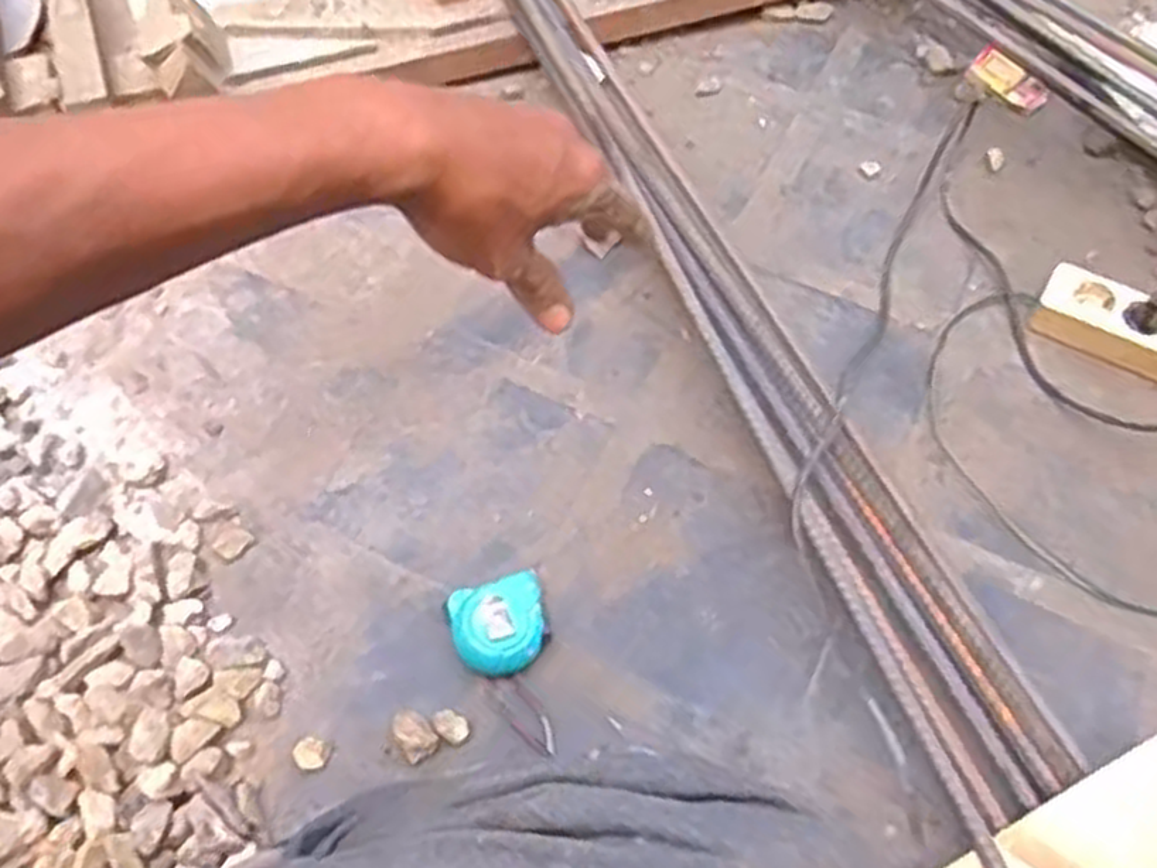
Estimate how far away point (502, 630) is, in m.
0.764
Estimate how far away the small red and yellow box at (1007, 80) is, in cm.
111.8
